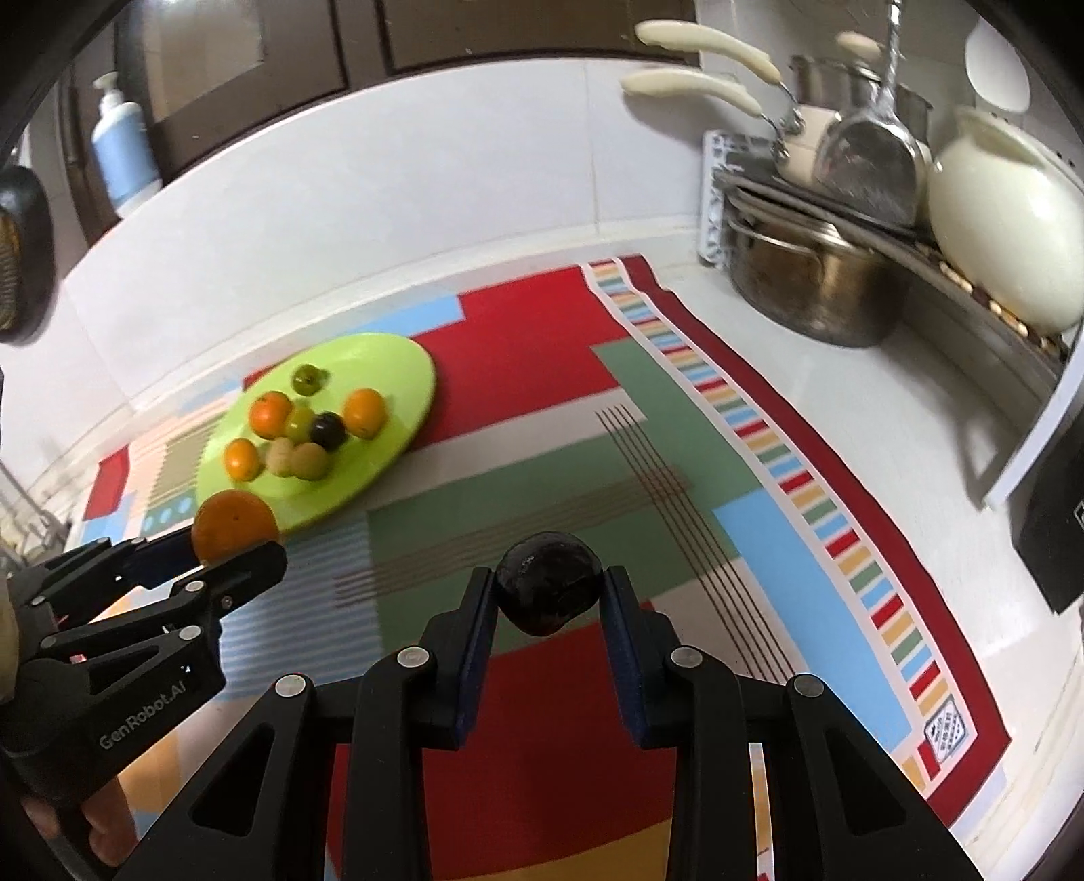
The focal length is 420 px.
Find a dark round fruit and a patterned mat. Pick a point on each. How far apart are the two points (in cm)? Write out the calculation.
Dark round fruit: at (547, 590), depth: about 10.5 cm
Patterned mat: at (678, 433), depth: about 25.4 cm
Gap in the image plane: about 9.8 cm
Depth gap = 25.4 - 10.5 = 14.9 cm
Straight-line distance = sqrt(gap in the image plane^2 + depth gap^2) = sqrt(9.8^2 + 14.9^2) = 17.8 cm
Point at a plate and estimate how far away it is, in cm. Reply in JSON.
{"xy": [407, 379], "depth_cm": 29.4}
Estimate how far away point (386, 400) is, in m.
0.29
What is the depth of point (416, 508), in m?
0.23
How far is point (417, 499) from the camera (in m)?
0.24
